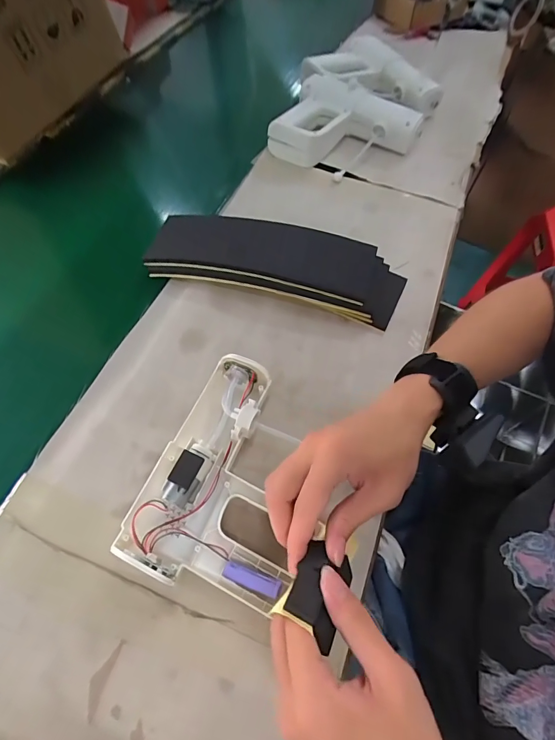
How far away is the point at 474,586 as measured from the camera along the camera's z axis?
396mm

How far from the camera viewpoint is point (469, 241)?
5.055ft

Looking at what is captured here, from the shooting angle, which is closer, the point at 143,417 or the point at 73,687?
the point at 73,687

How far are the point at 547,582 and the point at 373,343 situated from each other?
0.931ft

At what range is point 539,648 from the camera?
12.28 inches

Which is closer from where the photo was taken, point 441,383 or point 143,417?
point 441,383

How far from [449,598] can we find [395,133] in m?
0.669

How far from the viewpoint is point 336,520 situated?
0.888 ft

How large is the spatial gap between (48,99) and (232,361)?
0.613 m

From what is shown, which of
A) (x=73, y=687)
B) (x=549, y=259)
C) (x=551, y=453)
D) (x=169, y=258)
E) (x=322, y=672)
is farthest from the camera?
(x=549, y=259)

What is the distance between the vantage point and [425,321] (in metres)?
0.502

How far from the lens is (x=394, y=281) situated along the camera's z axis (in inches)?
20.80

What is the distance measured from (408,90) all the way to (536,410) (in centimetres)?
85.1

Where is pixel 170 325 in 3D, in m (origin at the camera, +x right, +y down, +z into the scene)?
(-0.134, -0.055, 0.489)

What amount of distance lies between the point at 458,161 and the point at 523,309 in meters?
0.406

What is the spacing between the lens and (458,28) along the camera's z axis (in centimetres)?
83.7

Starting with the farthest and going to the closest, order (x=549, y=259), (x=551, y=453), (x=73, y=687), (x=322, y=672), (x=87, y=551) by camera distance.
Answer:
(x=549, y=259), (x=551, y=453), (x=87, y=551), (x=73, y=687), (x=322, y=672)

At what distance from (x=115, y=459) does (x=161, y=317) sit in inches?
7.23

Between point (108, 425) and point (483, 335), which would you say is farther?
point (108, 425)

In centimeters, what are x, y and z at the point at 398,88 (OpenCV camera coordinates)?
(21.7, -50.3, 69.9)

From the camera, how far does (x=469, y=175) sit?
0.652 metres

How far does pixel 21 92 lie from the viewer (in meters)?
0.621

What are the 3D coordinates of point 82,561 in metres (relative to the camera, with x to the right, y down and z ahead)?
(-0.176, 0.173, 0.352)
